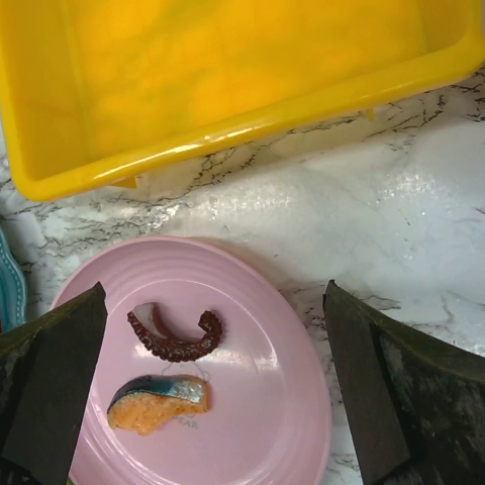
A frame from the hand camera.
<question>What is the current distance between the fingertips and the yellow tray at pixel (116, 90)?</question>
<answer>189 mm</answer>
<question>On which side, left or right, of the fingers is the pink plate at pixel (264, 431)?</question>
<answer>Right</answer>
